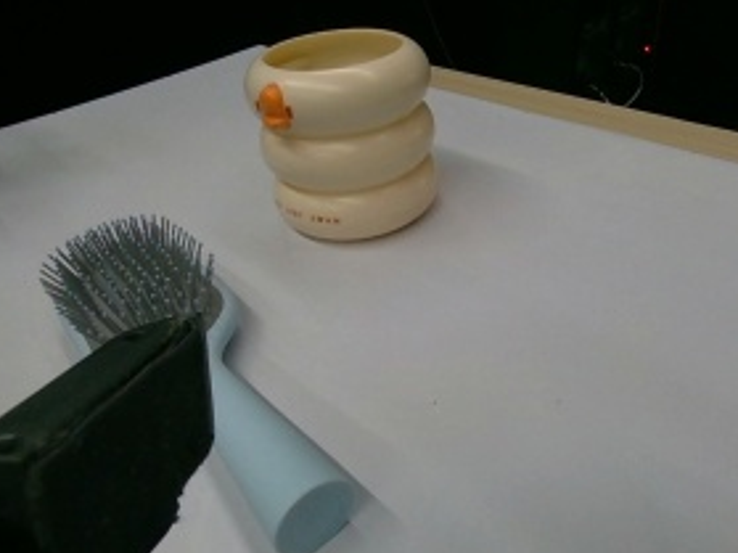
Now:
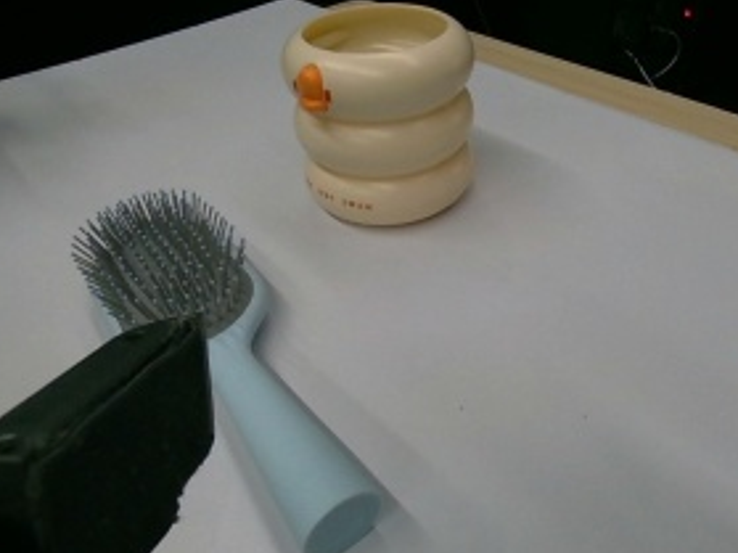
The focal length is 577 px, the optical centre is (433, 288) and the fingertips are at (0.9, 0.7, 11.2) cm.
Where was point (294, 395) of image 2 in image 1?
[265, 400]
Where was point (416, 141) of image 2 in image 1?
[379, 153]
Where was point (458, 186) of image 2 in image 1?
[425, 199]
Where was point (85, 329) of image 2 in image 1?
[52, 350]
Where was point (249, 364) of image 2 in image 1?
[221, 372]
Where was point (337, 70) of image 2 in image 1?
[296, 87]
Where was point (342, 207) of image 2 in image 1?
[310, 224]
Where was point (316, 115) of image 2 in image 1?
[280, 133]
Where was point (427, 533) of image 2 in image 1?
[403, 525]
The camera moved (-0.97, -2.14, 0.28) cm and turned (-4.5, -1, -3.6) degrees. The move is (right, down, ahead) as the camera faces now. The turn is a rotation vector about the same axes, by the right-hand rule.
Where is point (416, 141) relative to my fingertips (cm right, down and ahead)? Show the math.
Match in image 1: (379, 153)
Lens distortion: small
With the camera's turn undone = (379, 153) rotated by (4.5, 1, 3.6) degrees = (398, 102)
Parallax in y = 102 − 141 = -39 px
Pixels from centre = 102 − 288 = -186 px
Depth = (focal length × move down − pixels from centre × move ahead) / parallax = (577 × (-2.14) − (-186) × 0.28) / (-39) = (-1234.78 − (-52.08)) / (-39) = -1182.7 / (-39) = 30.3 cm
Right of the camera = (x − centre x) × depth / focal length = (416 − 433) × 30.3 / 577 = -0.9 cm
Down from the camera = (y − centre y) × depth / focal length = (141 − 288) × 30.3 / 577 = -7.7 cm
Offset = (right, down, depth) − fingertips = (-0.9, -7.7, 30.3) − (0.9, 0.7, 11.2) = (-1.8, -8.4, 19.1) cm
Between the fingers? no
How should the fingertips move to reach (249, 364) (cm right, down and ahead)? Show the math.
Match in image 1: (221, 372)
Lens distortion: small
With the camera's turn undone = (221, 372) rotated by (4.5, 1, 3.6) degrees = (231, 313)
Parallax in y = 313 − 364 = -51 px
Pixels from centre = 313 − 288 = 25 px
Depth = (focal length × move down − pixels from centre × move ahead) / parallax = (577 × (-2.14) − 25 × 0.28) / (-51) = (-1234.78 − 7) / (-51) = -1241.78 / (-51) = 24.3 cm
Right of the camera = (x − centre x) × depth / focal length = (249 − 433) × 24.3 / 577 = -7.7 cm
Down from the camera = (y − centre y) × depth / focal length = (364 − 288) × 24.3 / 577 = 3.2 cm
Offset = (right, down, depth) − fingertips = (-7.7, 3.2, 24.3) − (0.9, 0.7, 11.2) = (-8.6, 2.5, 13.1) cm
Between the fingers? no
